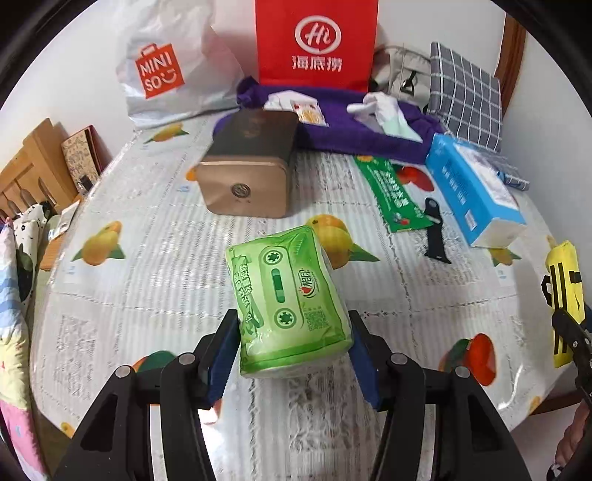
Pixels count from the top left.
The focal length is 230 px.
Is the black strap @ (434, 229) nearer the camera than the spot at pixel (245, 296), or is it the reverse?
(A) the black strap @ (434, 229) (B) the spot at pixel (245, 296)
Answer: (B) the spot at pixel (245, 296)
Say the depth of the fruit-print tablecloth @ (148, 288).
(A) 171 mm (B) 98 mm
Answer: (A) 171 mm
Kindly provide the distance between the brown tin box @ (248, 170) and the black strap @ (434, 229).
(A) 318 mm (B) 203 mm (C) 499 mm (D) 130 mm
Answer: (B) 203 mm
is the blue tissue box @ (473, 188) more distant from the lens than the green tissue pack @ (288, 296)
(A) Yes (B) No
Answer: (A) Yes
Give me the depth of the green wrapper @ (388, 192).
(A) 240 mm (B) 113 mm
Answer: (A) 240 mm
